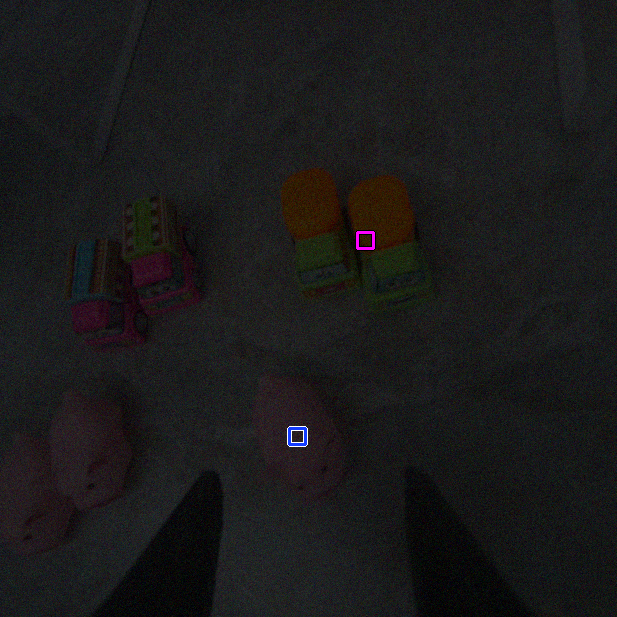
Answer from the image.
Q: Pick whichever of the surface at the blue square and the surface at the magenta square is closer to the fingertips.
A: The surface at the blue square
